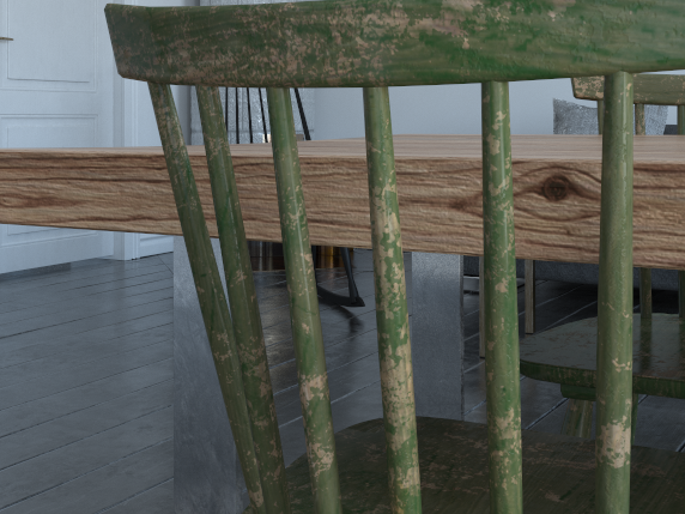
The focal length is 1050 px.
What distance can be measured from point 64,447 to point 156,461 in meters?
0.25

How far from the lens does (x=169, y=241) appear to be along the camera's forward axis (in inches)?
234

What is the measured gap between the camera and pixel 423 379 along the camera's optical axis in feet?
5.49

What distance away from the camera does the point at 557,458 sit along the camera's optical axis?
0.98 metres

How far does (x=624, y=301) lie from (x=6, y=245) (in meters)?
4.74

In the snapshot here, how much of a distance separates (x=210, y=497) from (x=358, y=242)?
1.68 feet

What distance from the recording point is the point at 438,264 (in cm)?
164

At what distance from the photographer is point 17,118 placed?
4.96 m

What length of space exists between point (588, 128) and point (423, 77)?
437 cm

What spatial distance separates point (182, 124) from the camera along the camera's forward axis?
5992 millimetres

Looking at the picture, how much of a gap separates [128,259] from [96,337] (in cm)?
201

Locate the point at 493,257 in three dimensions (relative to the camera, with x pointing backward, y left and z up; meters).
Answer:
(-0.58, -0.08, 0.00)

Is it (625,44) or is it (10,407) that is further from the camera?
(10,407)

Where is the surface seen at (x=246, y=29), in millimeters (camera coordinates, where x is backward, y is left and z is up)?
(-615, 57, 135)

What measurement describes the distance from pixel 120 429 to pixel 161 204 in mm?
1891

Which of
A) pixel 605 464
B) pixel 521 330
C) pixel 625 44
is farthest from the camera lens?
pixel 521 330

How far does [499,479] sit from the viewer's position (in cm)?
62

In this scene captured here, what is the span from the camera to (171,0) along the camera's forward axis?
19.1ft

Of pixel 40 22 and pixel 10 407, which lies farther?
pixel 40 22

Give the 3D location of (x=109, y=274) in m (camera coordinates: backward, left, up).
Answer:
(-5.09, 1.12, -0.08)

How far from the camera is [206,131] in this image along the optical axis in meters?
0.66

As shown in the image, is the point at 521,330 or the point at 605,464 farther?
the point at 521,330

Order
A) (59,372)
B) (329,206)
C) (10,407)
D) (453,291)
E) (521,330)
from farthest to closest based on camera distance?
(521,330) → (59,372) → (10,407) → (453,291) → (329,206)
